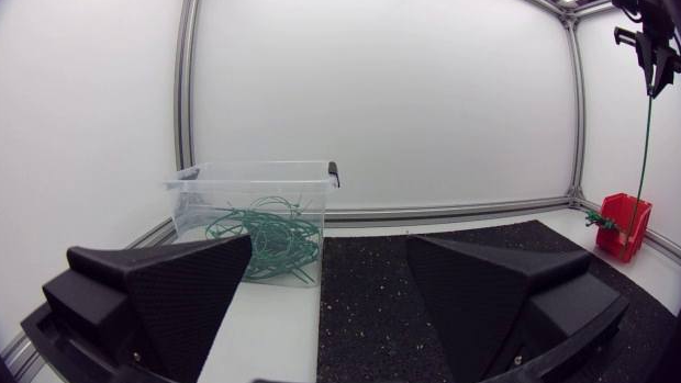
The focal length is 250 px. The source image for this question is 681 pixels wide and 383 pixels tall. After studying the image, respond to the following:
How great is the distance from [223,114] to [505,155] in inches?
31.98

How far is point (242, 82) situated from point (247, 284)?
47.2cm

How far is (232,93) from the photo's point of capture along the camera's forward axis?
55.4 cm

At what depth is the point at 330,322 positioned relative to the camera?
281mm

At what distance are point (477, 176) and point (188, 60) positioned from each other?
0.854 metres

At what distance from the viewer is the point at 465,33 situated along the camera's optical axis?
0.532 meters

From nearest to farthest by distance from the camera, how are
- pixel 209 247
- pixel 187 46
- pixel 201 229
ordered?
1. pixel 209 247
2. pixel 201 229
3. pixel 187 46

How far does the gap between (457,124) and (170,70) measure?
0.768 metres

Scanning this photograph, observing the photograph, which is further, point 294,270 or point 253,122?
point 253,122

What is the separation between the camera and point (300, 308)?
319mm

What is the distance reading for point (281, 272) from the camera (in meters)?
0.363

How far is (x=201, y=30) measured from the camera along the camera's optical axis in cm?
49.6

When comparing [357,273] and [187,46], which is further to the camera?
[187,46]

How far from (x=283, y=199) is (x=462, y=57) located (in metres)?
0.604

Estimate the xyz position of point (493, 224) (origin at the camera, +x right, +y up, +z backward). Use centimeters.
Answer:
(42.4, -9.7, -59.4)

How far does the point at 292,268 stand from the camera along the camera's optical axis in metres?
0.361

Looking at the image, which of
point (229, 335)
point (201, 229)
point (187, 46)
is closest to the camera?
point (229, 335)

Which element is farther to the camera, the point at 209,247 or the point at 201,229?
the point at 201,229

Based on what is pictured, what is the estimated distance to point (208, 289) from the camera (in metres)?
0.066

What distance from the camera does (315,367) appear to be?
0.721 ft

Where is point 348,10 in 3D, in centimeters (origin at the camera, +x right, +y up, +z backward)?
(2.7, 45.5, -50.9)

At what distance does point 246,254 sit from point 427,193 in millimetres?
618

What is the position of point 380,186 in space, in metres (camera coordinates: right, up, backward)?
(0.103, 0.014, -0.638)
